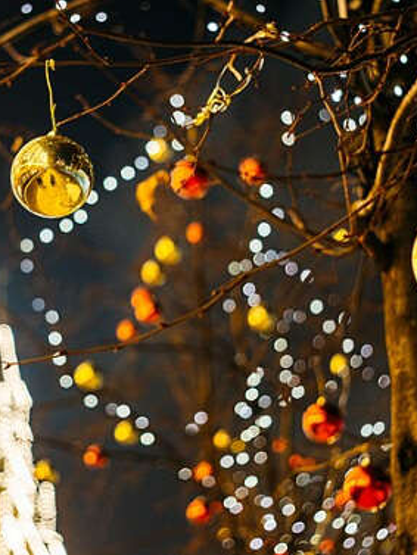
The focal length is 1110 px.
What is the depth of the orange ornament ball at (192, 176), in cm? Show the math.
Edges: (189, 157), (189, 200)
Physical size ≈ 18.0 cm
Size in the image = 200 − 157 = 43 px
Depth = focal length × physical size / size in the image = 1110 × 18.0 / 43 = 464.7 cm
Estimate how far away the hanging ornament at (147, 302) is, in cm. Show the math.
Edges: (145, 287), (145, 323)
Physical size ≈ 17.0 cm
Size in the image = 323 − 287 = 36 px
Depth = focal length × physical size / size in the image = 1110 × 17.0 / 36 = 524.2 cm
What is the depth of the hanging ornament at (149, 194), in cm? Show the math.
Edges: (163, 169), (148, 217)
Physical size ≈ 29.1 cm
Size in the image = √((163 − 148)² + (217 − 169)²) = 50 px
Depth = focal length × physical size / size in the image = 1110 × 29.1 / 50 = 646.0 cm
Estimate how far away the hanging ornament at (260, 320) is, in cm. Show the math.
Edges: (260, 305), (260, 333)
Physical size ≈ 16.2 cm
Size in the image = 333 − 305 = 28 px
Depth = focal length × physical size / size in the image = 1110 × 16.2 / 28 = 642.2 cm
